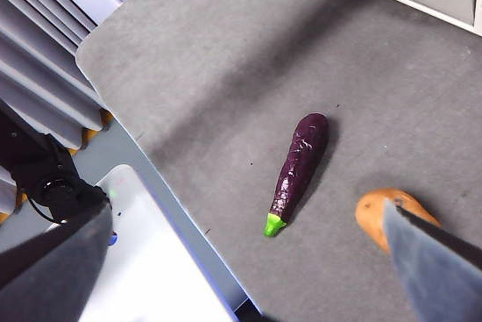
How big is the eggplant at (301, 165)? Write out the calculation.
Actual size ≈ 16.2 cm
Edges: (278, 233), (319, 113)
Apparent size = √((319 − 278)² + (233 − 113)²) = 127 px
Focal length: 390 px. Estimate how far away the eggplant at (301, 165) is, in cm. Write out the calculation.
Distance = focal length × actual size / apparent size = 390 × 16.2 / 127 = 49.7 cm
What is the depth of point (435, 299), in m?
0.105
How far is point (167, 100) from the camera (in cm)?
66.8
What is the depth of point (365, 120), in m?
0.516
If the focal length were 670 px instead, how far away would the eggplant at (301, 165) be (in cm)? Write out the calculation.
Distance = focal length × actual size / apparent size = 670 × 16.2 / 127 = 85.5 cm
